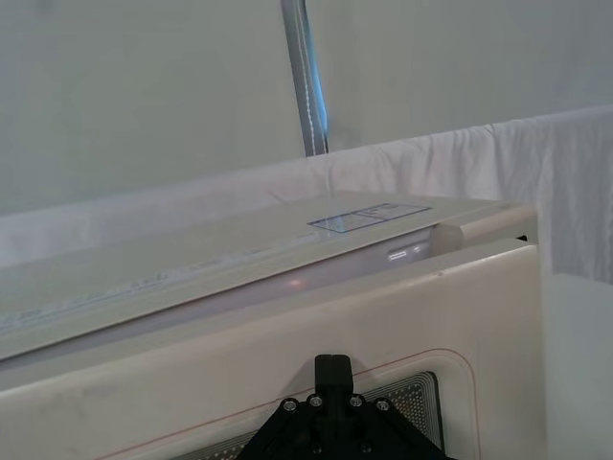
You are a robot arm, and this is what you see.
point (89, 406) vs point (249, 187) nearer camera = point (89, 406)
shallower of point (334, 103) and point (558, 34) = point (334, 103)
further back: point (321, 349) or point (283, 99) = point (283, 99)
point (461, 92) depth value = 0.966 meters
